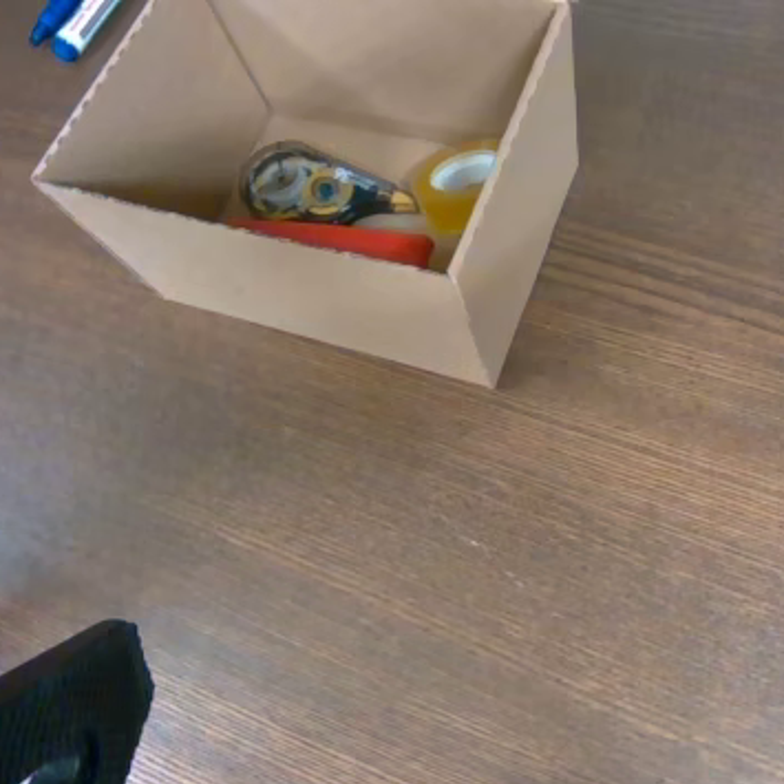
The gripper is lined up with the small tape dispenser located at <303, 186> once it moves 10.2 cm left and 1.4 cm up.
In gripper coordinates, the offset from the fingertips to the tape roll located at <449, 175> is 2.3 cm left, 2.2 cm up and 30.4 cm forward.
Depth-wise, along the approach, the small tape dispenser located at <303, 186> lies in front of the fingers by 32.3 cm.
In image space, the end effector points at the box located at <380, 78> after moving up.
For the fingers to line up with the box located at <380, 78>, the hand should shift 5.8 cm left.
